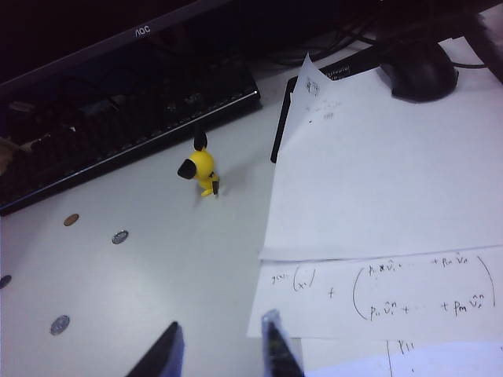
(1) How far the fingers are from the doll at pixel (203,168), in meters?
Solution: ~0.288 metres
(2) How far must I translate sideways so my jaws align with the coin at pixel (71,221), in meters?
Solution: 0.233 metres to the left
(3) Along the approach direction, how far is the coin at pixel (71,221) past the fingertips, in meters?
Solution: ~0.303 metres
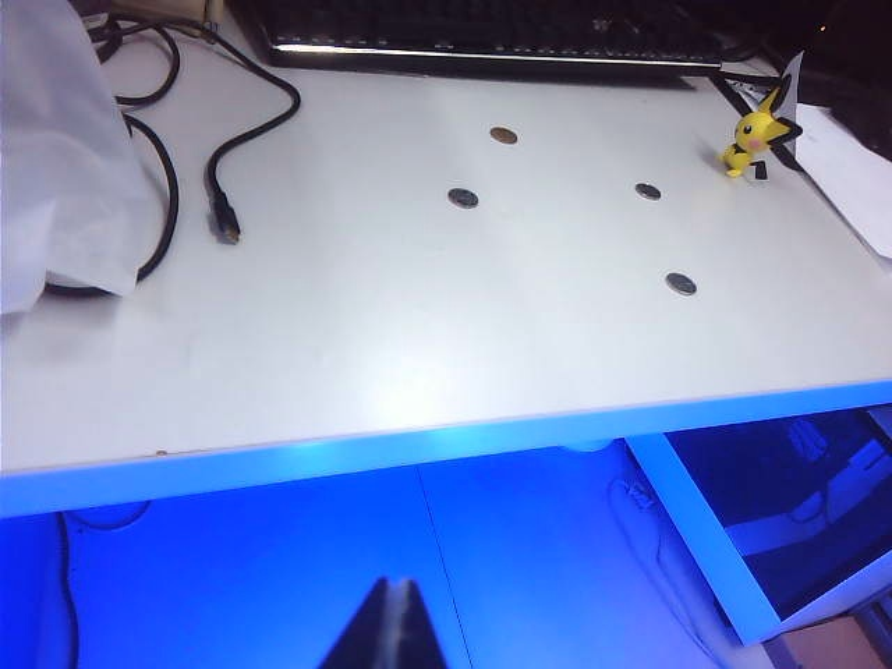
(4) How far the fingers are from the coin at pixel (502,135), in meters?
Solution: ~0.408 metres
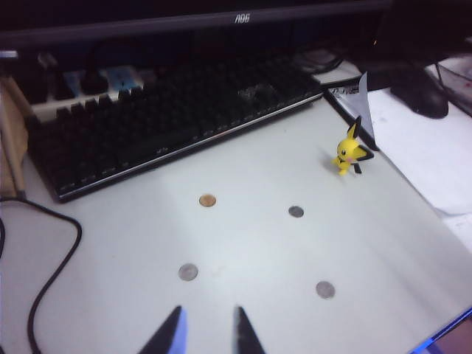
(5) How far the fingers are from the doll at pixel (348,152), in meters?
Solution: ~0.385 metres
